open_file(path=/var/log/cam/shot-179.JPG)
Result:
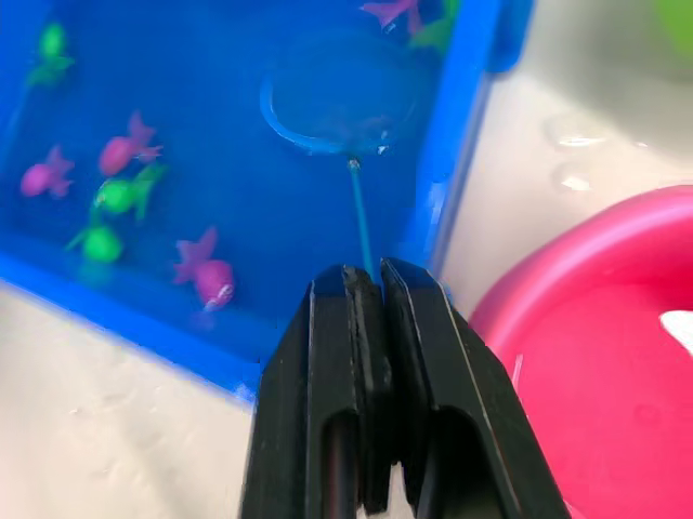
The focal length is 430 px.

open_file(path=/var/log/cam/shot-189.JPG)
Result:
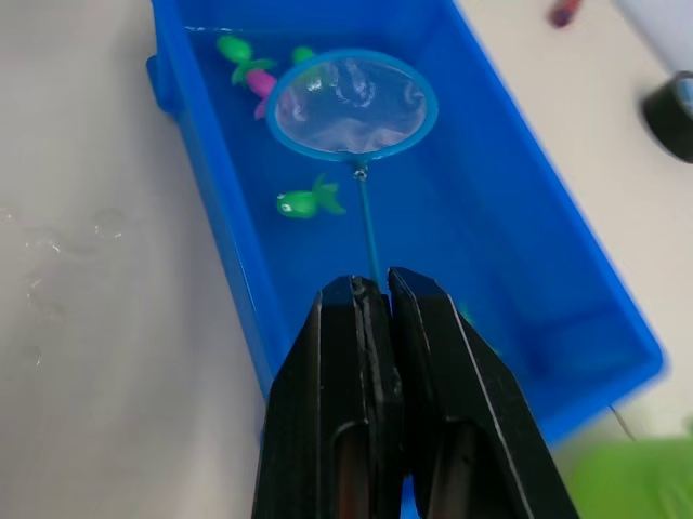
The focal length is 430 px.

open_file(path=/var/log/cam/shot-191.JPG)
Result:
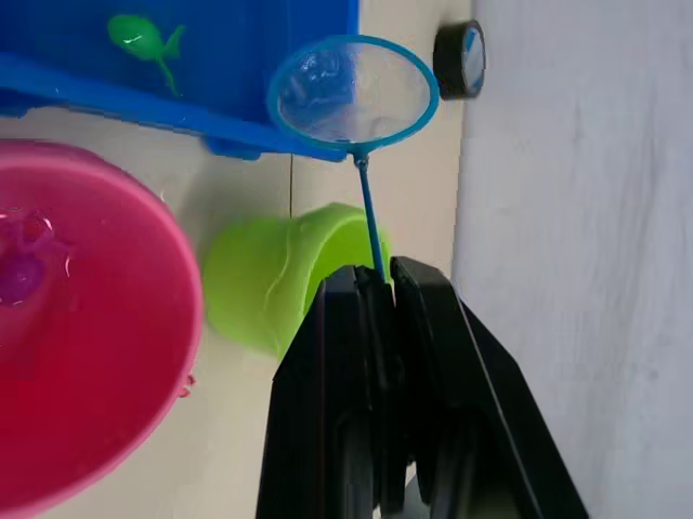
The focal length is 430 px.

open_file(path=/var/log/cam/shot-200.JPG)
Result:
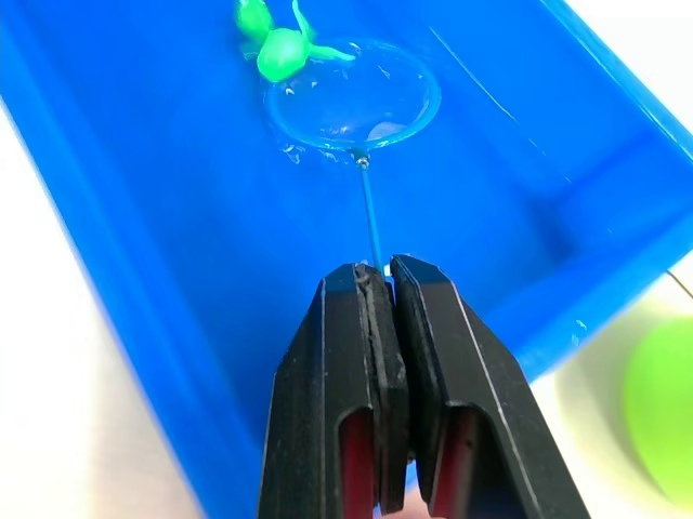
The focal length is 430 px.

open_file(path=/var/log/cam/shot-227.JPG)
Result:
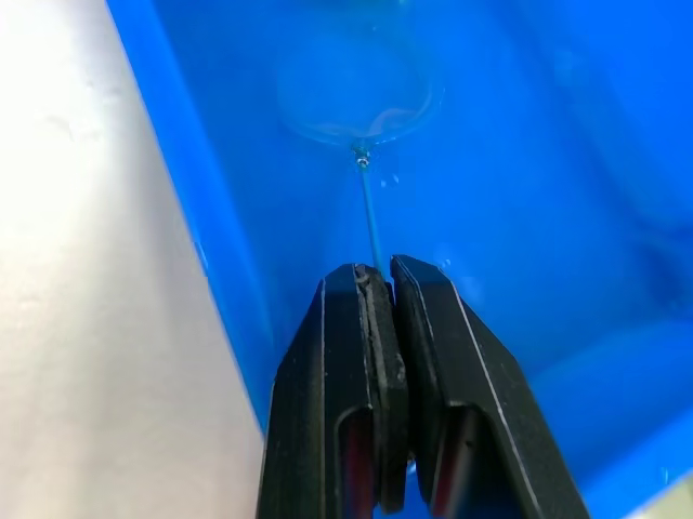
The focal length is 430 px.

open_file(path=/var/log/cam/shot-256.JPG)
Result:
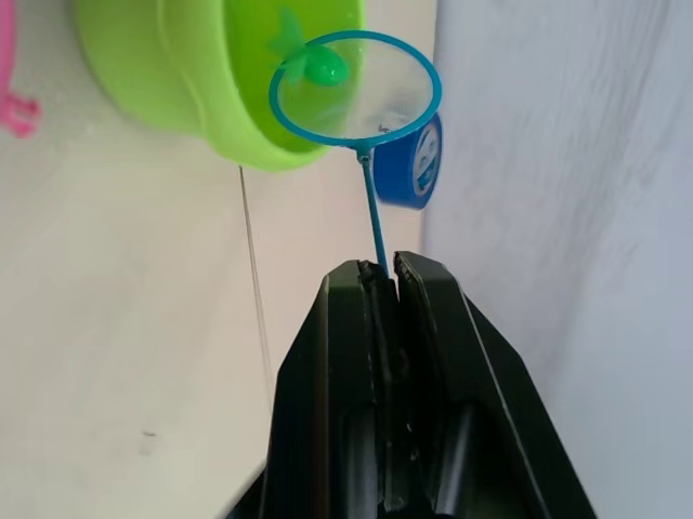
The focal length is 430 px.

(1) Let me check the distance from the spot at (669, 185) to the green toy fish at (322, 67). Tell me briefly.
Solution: Just about 0.564m.
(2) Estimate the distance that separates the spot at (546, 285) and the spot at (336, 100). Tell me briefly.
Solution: About 0.621m, straight-line.
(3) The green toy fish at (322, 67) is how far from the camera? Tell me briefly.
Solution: Somewhere near 0.188m.
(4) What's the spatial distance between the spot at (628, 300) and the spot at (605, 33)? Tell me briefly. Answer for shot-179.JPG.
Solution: That's roughly 0.118m.
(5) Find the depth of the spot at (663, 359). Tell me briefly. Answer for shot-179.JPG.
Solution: It's roughly 0.153m from the lens.
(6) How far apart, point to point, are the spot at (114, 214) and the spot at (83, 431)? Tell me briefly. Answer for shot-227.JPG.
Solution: I'd say 0.081m.
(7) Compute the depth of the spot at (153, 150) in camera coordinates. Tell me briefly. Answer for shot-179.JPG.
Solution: Looks like 0.220m.
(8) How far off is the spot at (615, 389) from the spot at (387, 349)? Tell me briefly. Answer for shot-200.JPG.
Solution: It's about 0.181m.
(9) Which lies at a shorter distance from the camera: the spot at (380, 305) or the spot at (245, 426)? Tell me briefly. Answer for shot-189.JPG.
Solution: Looks like the spot at (380, 305).
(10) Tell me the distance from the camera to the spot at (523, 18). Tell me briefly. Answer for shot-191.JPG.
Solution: It's about 0.594m away.
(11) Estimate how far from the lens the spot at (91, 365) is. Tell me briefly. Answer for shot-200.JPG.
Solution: I'd estimate 0.172m.
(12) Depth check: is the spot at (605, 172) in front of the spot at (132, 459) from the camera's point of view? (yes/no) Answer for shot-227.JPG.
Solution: No.
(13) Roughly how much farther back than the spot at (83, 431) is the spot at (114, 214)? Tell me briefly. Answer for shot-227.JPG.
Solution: About 0.025m further away.
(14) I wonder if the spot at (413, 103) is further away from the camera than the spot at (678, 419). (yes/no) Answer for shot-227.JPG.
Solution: Yes.
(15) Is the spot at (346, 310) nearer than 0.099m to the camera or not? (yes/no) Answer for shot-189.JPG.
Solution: Yes.
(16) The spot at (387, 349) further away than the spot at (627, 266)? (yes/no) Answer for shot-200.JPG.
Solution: No.
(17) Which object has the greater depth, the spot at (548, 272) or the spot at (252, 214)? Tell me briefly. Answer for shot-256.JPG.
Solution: The spot at (548, 272).
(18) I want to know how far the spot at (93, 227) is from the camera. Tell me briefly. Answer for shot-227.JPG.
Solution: Estimated at 0.167m.
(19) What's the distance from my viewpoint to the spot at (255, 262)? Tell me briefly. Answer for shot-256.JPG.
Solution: Its depth is about 0.338m.
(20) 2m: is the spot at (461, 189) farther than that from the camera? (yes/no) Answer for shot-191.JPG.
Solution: No.
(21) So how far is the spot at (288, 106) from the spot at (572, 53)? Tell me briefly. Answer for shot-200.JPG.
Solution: roughly 0.118m
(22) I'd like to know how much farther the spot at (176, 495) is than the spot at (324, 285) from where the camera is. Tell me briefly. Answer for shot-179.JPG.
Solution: The spot at (176, 495) sits 0.147m further back.
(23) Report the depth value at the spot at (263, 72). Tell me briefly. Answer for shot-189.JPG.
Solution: About 0.262m from the camera.
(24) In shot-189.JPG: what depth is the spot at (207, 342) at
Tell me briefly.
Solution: 0.222m.
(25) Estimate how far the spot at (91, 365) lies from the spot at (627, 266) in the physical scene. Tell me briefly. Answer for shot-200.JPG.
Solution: Around 0.205m, point to point.
